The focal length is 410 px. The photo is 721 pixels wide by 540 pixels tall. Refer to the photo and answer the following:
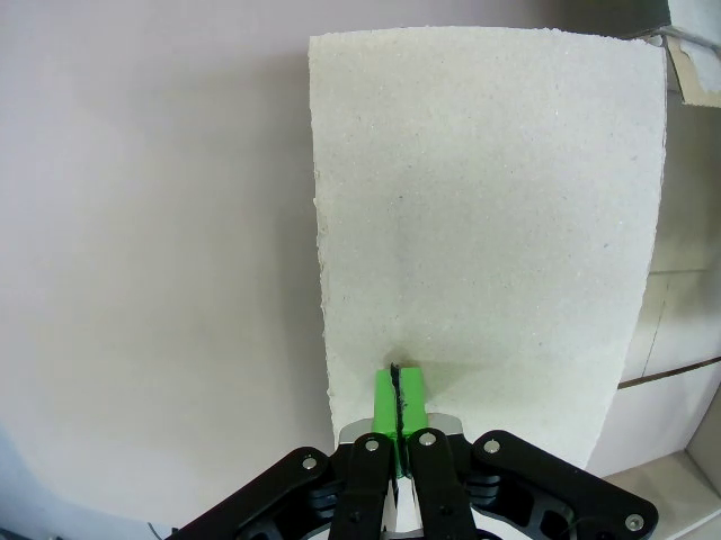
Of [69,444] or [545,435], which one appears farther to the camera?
[69,444]

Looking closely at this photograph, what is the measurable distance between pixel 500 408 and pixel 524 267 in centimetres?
5.9

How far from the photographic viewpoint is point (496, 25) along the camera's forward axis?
174mm

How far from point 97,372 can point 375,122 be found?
0.904ft

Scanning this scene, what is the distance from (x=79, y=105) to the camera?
0.180 m

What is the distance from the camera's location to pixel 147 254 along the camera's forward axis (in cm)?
22.1

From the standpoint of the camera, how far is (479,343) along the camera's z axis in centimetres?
13.7

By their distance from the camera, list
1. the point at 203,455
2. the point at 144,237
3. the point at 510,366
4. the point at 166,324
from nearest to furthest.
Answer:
the point at 510,366
the point at 144,237
the point at 166,324
the point at 203,455

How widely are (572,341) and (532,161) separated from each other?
0.065 m

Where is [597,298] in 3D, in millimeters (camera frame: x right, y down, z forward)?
(78, 3, 123)

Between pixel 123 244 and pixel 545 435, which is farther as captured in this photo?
pixel 123 244

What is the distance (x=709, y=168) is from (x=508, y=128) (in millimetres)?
227

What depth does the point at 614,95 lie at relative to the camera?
0.313 ft

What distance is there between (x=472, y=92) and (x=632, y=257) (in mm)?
75

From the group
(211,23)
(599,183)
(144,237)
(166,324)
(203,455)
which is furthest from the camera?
(203,455)

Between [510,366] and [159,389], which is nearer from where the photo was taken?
[510,366]

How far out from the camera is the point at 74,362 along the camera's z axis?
0.252m

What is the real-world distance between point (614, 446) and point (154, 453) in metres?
0.405

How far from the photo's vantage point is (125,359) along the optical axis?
25.1 centimetres

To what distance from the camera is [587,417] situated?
5.71 inches

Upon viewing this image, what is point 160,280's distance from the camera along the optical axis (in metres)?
0.227

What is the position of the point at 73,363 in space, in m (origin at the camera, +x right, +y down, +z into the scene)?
(-0.225, 0.058, 0.252)

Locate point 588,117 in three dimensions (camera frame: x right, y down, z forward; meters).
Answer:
(0.065, -0.050, 0.100)
